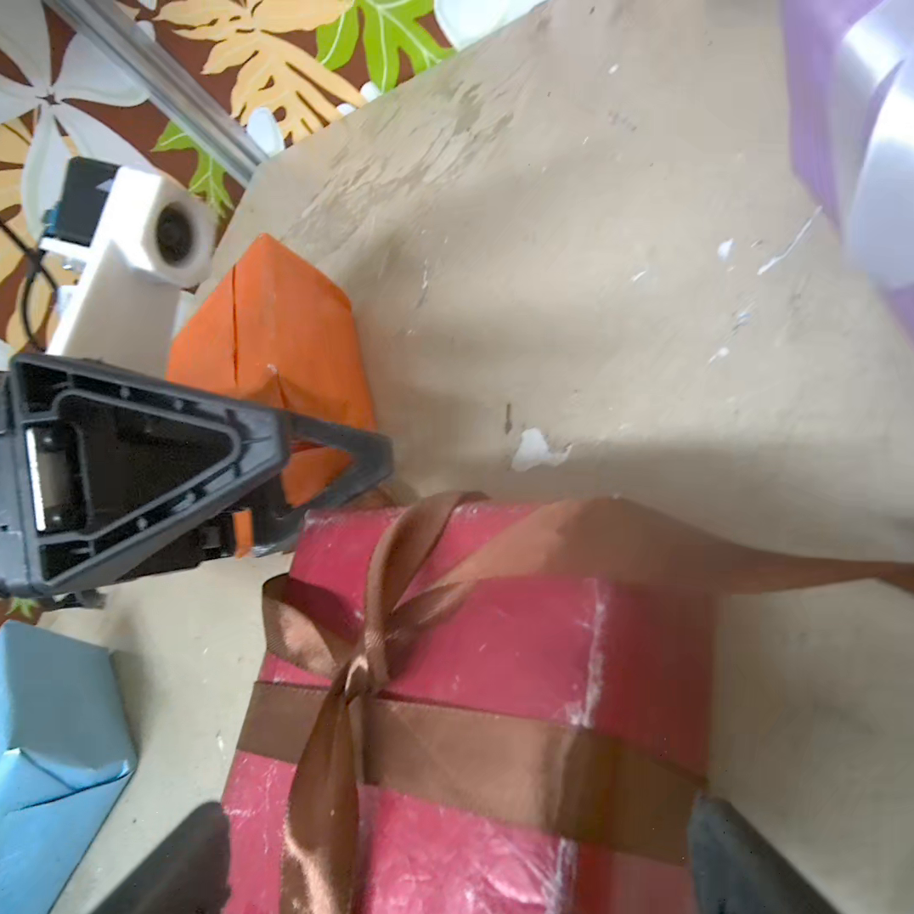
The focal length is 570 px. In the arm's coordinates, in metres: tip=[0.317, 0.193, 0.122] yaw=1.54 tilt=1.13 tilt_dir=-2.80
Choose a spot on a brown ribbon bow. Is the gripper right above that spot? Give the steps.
Brown ribbon bow: pixel (364, 653)
Where the gripper would land: (560, 843)
Gap right in the picture ≈ -0.054 m
Gap up in the picture ≈ 0.044 m
Picture right, in the arm's axes = (cos(yaw), sin(yaw)) = (cos(1.54), sin(1.54)) = (0.031, 1.000)
Picture up, in the arm's axes = (-sin(yaw), cos(yaw)) = (-1.000, 0.031)
Move = gap right × picture right + gap up × picture up = -0.054 × (0.031, 1.000) + 0.044 × (-1.000, 0.031) = (-0.046, -0.053) m
New position = tip + move = (0.317, 0.193) + (-0.046, -0.053) = (0.271, 0.140) m
Length of the move = √((-0.046)² + (-0.053)²) = 0.070 m
Lined up (within 0.02 m)? 0.070 ≥ 0.02, so no
